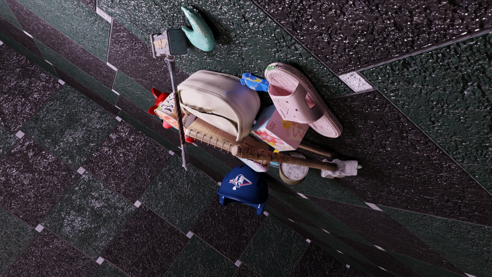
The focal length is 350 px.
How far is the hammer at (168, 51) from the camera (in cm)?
81.5
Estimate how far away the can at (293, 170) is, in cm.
110.6
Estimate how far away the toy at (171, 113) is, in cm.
121.4
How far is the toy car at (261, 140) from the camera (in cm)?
108.0
